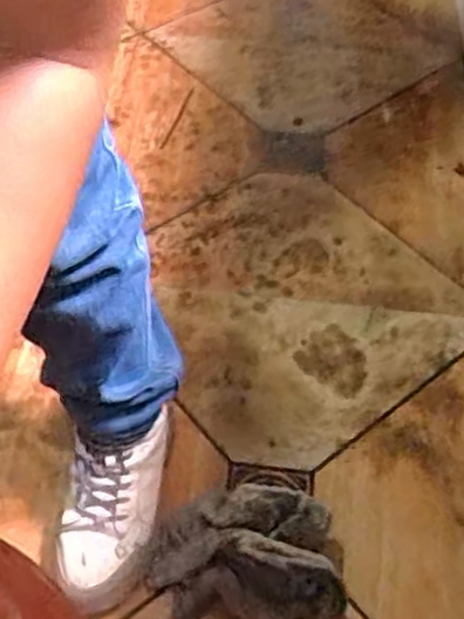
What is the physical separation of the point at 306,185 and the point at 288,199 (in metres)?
0.065

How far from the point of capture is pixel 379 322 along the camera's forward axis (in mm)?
1164

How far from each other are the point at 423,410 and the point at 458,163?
0.507 m

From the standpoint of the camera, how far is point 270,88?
145.9 cm

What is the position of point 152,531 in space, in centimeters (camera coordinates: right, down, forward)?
(-9.1, 24.9, 92.1)

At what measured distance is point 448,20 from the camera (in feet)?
5.269

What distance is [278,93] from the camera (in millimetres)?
1457

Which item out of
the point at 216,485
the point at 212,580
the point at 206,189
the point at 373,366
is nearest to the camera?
the point at 212,580

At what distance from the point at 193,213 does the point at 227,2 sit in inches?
25.05

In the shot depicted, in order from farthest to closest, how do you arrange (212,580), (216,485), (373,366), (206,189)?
(206,189) > (373,366) > (216,485) > (212,580)

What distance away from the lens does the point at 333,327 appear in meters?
1.109

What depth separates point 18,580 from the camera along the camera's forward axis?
49.0 centimetres

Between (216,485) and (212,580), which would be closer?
(212,580)

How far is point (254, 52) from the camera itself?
5.029 ft

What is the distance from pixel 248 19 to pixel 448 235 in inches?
26.37

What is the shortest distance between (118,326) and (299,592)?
345mm

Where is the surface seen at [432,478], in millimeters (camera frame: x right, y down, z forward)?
(238, 199, 989)

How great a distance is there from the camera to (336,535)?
963 mm

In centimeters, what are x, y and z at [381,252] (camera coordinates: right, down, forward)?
(23.5, -9.2, 128.1)

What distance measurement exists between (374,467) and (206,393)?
0.240 m

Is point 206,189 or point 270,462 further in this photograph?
point 206,189

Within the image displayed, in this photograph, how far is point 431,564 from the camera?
953 millimetres

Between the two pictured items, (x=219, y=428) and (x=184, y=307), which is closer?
(x=219, y=428)
